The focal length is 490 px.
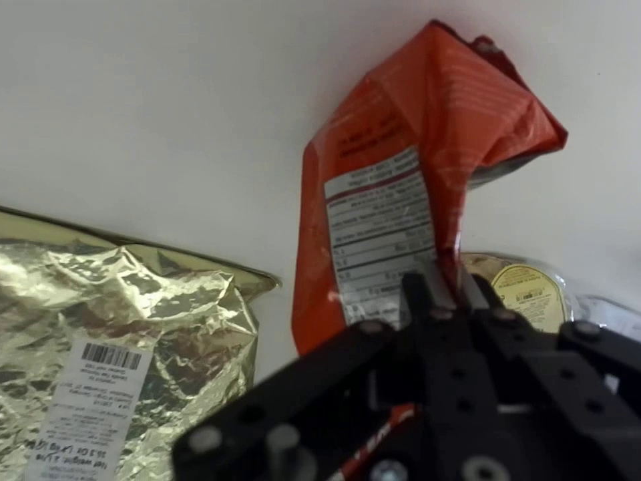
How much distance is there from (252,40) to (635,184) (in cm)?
21.7

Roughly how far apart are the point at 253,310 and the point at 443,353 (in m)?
0.38

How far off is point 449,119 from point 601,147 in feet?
0.43

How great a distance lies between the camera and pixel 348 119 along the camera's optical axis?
0.616ft

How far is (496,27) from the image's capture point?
17.9 centimetres

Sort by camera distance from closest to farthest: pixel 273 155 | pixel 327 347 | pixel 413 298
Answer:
pixel 327 347
pixel 413 298
pixel 273 155

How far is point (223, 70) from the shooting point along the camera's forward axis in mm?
216

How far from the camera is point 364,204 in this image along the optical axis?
0.585 ft

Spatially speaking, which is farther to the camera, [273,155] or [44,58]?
[273,155]

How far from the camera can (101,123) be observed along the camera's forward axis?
262mm

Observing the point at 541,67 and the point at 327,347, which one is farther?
the point at 541,67

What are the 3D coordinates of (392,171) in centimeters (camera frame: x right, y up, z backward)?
(2.6, 2.4, -17.1)

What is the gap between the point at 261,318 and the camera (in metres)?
0.48

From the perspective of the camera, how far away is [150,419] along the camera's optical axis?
1.311 ft

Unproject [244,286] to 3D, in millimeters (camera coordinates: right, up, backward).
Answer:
(-68, -42, -447)

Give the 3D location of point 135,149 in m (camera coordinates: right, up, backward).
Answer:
(-0.103, 0.051, -0.282)

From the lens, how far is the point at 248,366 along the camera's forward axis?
45.2cm

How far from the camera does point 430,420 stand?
0.09 metres

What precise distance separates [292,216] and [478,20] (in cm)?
19.1

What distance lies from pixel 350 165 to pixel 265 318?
0.32 meters

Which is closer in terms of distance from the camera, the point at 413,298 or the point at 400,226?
the point at 413,298

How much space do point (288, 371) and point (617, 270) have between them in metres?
0.36

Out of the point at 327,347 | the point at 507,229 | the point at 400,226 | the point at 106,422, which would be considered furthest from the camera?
the point at 106,422
